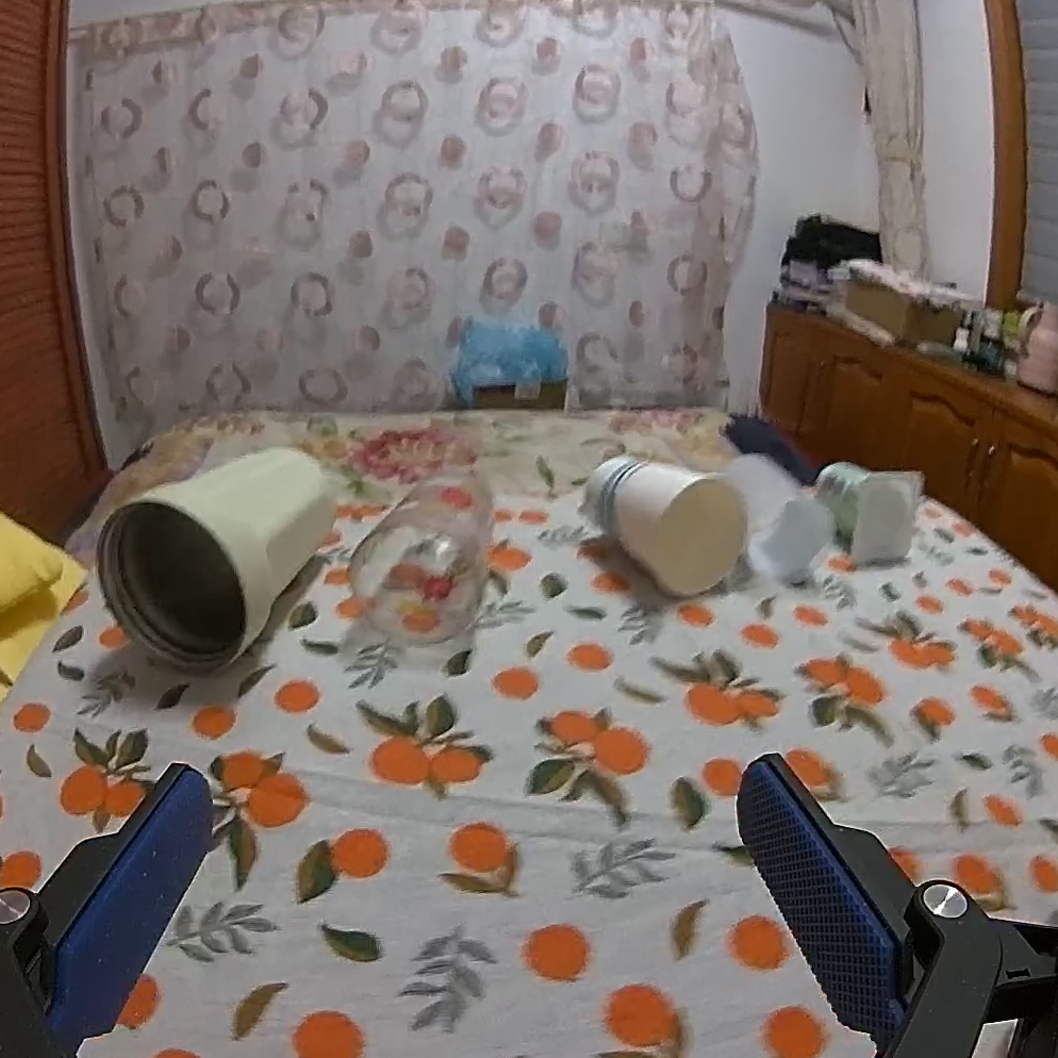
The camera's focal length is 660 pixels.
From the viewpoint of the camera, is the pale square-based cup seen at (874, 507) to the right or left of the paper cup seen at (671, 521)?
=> right
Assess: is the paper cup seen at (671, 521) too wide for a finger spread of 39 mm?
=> yes
